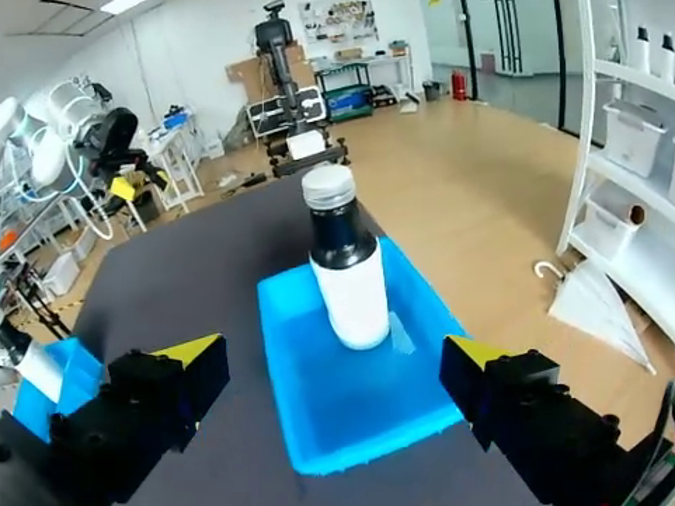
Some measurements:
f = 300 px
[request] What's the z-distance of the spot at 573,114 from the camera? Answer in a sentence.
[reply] It's roughly 7.0 feet from the lens.
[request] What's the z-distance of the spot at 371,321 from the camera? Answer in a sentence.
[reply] It's roughly 1.0 feet from the lens.
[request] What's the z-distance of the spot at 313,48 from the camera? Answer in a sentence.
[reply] It's roughly 11.6 feet from the lens.
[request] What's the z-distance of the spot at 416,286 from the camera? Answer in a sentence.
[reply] It's roughly 1.0 feet from the lens.
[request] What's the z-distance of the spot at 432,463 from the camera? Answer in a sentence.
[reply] It's roughly 0.7 feet from the lens.
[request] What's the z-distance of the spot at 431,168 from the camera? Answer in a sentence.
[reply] It's roughly 7.2 feet from the lens.
